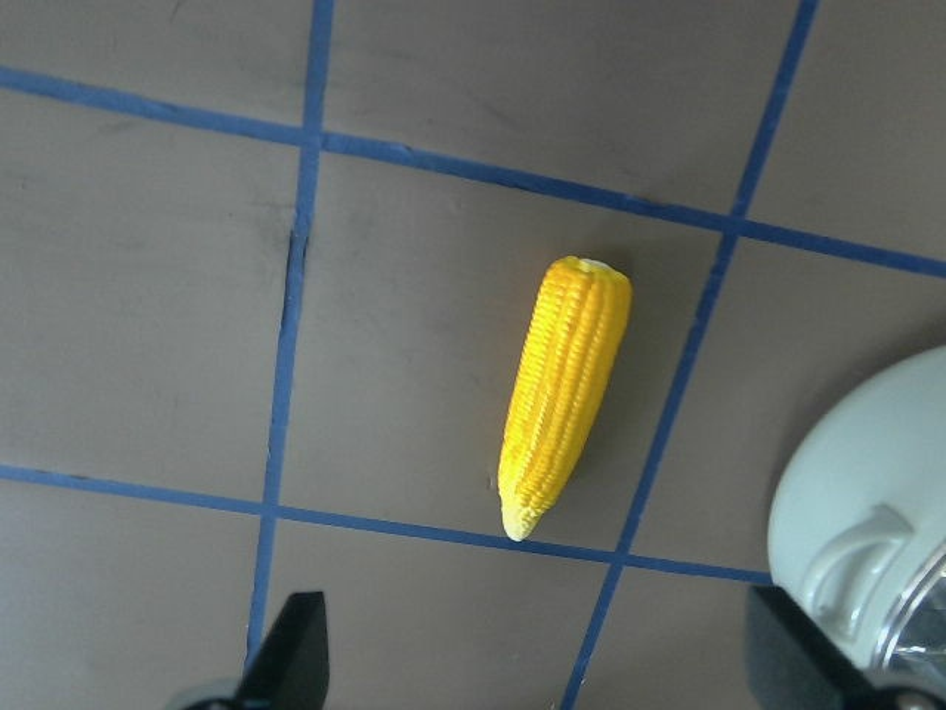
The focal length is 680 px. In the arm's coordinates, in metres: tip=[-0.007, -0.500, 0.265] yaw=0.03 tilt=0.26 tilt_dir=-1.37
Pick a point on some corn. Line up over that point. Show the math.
Corn: pixel (583, 303)
Going straight down, the gripper lands at: (477, 296)
Error right in the image ≈ 0.055 m
Error up in the image ≈ 0.007 m
Image right, in the arm's axes = (cos(yaw), sin(yaw)) = (cos(0.03), sin(0.03)) = (1.000, 0.030)
Image up, in the arm's axes = (-sin(yaw), cos(yaw)) = (-0.030, 1.000)
Move = error right × image right + error up × image up = 0.055 × (1.000, 0.030) + 0.007 × (-0.030, 1.000) = (0.055, 0.009) m
New position = tip + move = (-0.007, -0.500) + (0.055, 0.009) = (0.048, -0.491) m
Distance to move = √(0.055² + 0.009²) = 0.056 m
Lined up already (within 0.02 m)? 0.056 ≥ 0.02, so no
